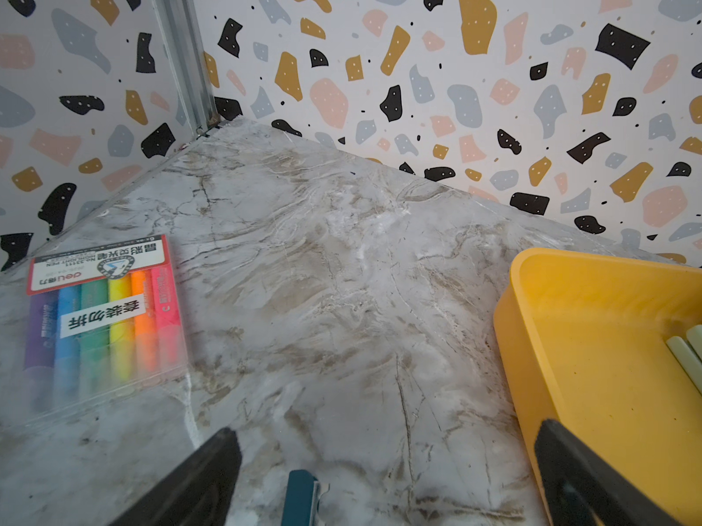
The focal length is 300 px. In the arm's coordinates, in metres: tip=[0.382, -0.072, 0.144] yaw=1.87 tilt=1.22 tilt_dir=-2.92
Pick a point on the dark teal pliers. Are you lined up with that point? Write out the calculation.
Dark teal pliers: pixel (300, 495)
Spot straight below the gripper: (341, 502)
Gap right in the image ≈ -0.025 m
Gap up in the image ≈ -0.001 m
Image right, in the arm's axes = (cos(yaw), sin(yaw)) = (cos(1.87), sin(1.87)) = (-0.295, 0.956)
Image up, in the arm's axes = (-sin(yaw), cos(yaw)) = (-0.956, -0.295)
Move = gap right × image right + gap up × image up = -0.025 × (-0.295, 0.956) + (-0.001) × (-0.956, -0.295) = (0.008, -0.024) m
New position = tip + move = (0.382, -0.072) + (0.008, -0.024) = (0.390, -0.096) m
Distance to move = √(0.008² + (-0.024)²) = 0.025 m
Lined up (within 0.02 m)? 0.025 ≥ 0.02, so no
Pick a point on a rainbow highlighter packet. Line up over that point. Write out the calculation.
Rainbow highlighter packet: pixel (102, 309)
Spot straight below the gripper: (341, 502)
Gap right in the image ≈ -0.189 m
Gap up in the image ≈ 0.104 m
Image right, in the arm's axes = (cos(yaw), sin(yaw)) = (cos(1.87), sin(1.87)) = (-0.295, 0.956)
Image up, in the arm's axes = (-sin(yaw), cos(yaw)) = (-0.956, -0.295)
Move = gap right × image right + gap up × image up = -0.189 × (-0.295, 0.956) + 0.104 × (-0.956, -0.295) = (-0.044, -0.211) m
New position = tip + move = (0.382, -0.072) + (-0.044, -0.211) = (0.338, -0.283) m
Distance to move = √((-0.044)² + (-0.211)²) = 0.216 m
Lined up before moving (within 0.02 m)? 0.216 ≥ 0.02, so no
